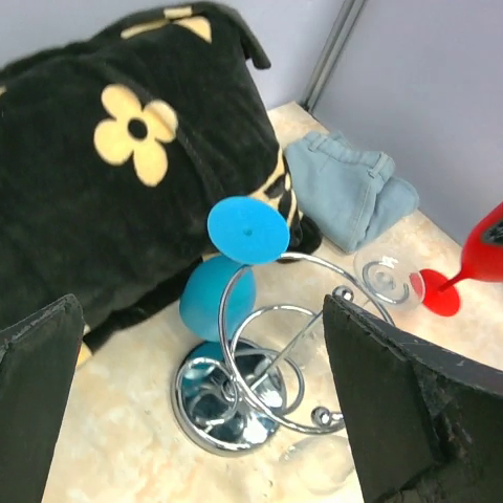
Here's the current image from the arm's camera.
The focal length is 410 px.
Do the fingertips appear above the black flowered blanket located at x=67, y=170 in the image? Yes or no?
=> No.
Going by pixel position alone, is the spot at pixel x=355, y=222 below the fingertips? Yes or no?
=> No.
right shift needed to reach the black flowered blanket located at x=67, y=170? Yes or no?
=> No.
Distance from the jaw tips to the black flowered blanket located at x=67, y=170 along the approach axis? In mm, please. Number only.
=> 232
